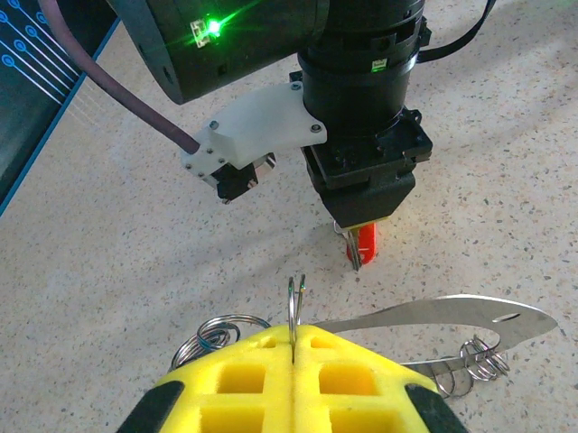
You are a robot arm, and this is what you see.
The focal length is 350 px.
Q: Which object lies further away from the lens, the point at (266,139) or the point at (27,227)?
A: The point at (27,227).
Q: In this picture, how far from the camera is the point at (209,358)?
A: About 7.3 centimetres.
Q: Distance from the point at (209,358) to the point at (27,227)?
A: About 50.4 centimetres.
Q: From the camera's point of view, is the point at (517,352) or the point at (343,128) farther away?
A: The point at (517,352).
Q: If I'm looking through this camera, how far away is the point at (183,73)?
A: About 10.7 centimetres.
